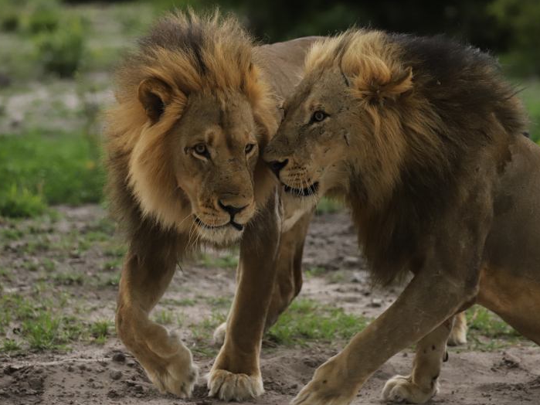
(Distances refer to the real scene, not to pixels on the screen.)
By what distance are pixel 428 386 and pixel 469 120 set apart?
3.39 feet

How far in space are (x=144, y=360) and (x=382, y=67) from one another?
131cm

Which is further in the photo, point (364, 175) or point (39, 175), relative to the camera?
point (39, 175)

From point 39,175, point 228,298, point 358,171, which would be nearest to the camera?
point 358,171

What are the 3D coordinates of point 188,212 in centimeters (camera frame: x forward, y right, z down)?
(773, -27, 3)

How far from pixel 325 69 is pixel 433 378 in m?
1.27

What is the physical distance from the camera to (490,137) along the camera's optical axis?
7927 mm

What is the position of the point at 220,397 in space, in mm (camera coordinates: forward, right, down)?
(8044, -171, 675)

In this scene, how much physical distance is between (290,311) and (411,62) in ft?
10.3

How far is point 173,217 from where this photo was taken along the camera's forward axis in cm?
775

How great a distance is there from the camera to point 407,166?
7553 millimetres

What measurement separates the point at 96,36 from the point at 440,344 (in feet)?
75.6

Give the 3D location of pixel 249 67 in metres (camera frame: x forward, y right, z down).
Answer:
(7.81, -0.07, -0.45)

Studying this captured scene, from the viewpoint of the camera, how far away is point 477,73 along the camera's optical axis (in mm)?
7945

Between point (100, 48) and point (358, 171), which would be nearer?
point (358, 171)

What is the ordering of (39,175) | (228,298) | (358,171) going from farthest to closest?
1. (39,175)
2. (228,298)
3. (358,171)

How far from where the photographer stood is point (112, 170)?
8.20 metres

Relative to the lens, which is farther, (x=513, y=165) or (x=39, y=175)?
(x=39, y=175)

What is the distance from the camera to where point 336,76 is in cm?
759

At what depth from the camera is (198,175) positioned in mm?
7465

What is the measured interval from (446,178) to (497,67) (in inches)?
28.1

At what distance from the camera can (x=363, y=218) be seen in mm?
7804

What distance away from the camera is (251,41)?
322 inches
